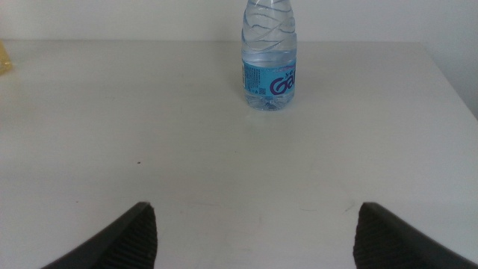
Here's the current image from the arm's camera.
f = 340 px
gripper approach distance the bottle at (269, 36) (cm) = 29
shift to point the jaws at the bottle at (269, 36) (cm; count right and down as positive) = (3, -4)
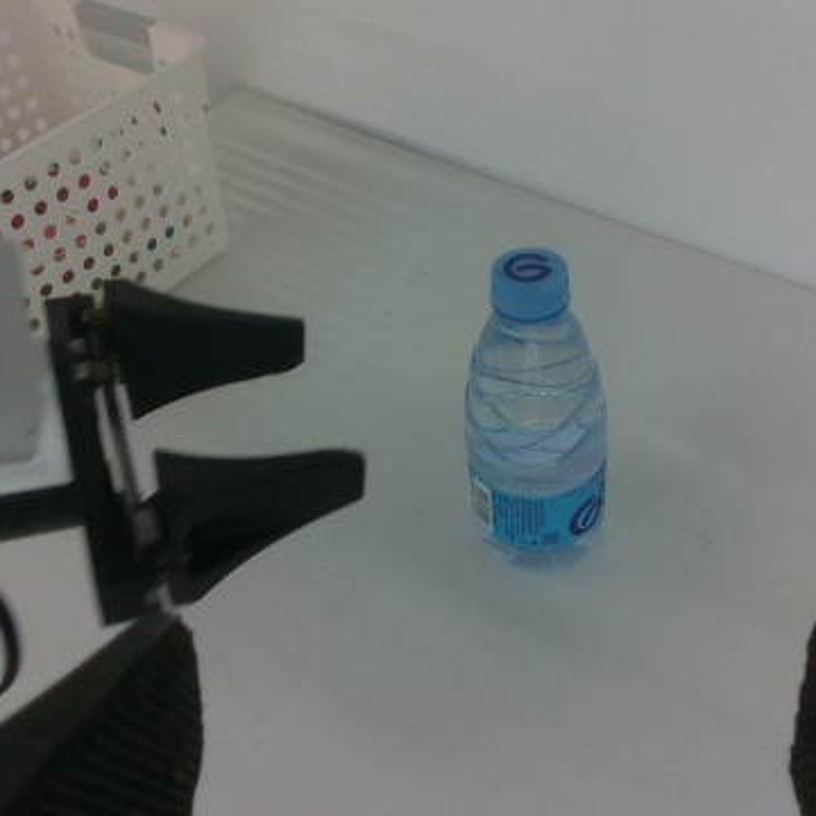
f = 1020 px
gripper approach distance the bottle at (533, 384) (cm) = 30
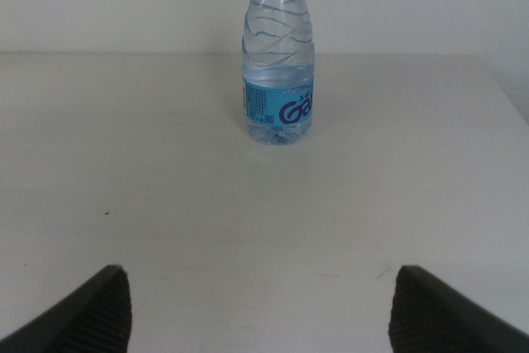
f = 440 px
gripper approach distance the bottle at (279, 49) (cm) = 29
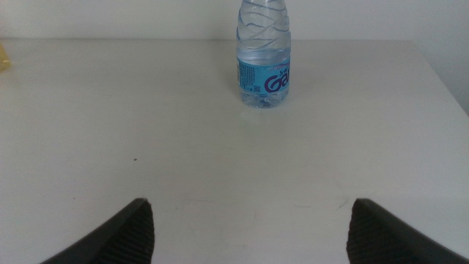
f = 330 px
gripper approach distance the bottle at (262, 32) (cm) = 29
